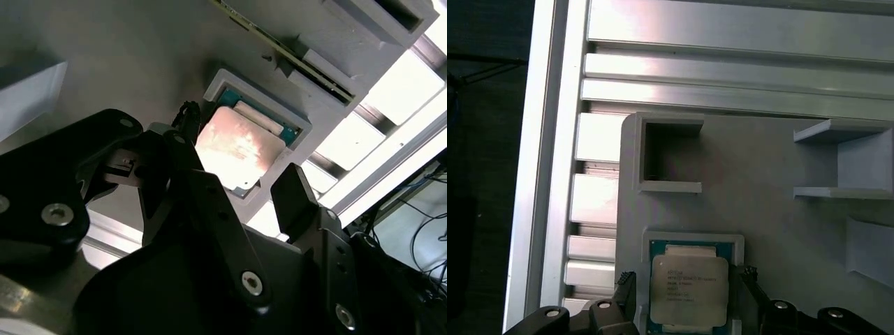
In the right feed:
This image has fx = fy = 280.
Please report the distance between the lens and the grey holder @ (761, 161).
I'd say 17.1 cm.
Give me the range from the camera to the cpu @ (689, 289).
Looks like 15.0 cm.
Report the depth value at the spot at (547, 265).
I'd estimate 17.6 cm.
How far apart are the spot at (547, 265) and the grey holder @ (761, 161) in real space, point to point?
That's roughly 15.0 cm.
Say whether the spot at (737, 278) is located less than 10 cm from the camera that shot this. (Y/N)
N.
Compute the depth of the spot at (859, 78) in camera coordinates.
I'd say 17.9 cm.
